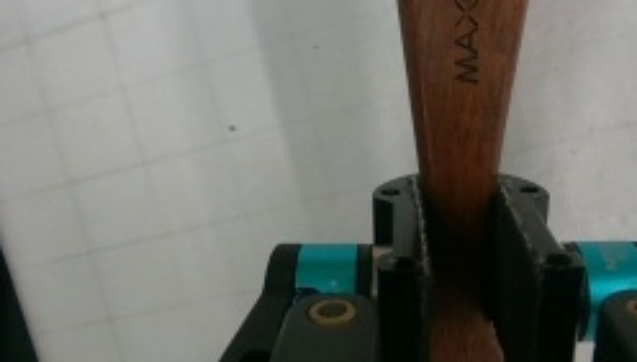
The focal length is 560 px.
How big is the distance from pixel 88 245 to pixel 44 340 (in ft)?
0.108

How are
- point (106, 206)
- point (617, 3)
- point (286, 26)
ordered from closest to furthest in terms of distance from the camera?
point (617, 3)
point (286, 26)
point (106, 206)

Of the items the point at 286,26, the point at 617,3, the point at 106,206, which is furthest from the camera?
the point at 106,206

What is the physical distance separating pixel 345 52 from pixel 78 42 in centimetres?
7.2

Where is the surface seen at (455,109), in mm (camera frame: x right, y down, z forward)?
(19, -10, 75)

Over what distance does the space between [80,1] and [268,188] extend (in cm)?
6.9

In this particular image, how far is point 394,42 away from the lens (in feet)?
0.433

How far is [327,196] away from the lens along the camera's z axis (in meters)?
0.141

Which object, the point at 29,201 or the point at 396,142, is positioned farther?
the point at 29,201

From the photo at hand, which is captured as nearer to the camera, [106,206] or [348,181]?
[348,181]

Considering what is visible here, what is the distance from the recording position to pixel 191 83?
14.9 centimetres

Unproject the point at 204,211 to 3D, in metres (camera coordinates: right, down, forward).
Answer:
(-0.029, 0.008, 0.151)

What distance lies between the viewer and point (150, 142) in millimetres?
154

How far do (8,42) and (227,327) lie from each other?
0.097 m

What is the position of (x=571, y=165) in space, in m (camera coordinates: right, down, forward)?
(0.058, -0.004, 0.122)

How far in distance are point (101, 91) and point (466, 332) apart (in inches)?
4.59

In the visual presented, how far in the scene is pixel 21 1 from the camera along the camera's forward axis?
0.161 meters

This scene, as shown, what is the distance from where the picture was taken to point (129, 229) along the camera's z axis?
0.520 ft

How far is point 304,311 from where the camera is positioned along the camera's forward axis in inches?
2.66

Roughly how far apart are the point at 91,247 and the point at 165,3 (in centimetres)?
6.9

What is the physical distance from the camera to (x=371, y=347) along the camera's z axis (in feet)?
0.194

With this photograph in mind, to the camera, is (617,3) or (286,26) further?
(286,26)

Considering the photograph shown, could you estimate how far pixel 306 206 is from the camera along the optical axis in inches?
5.61
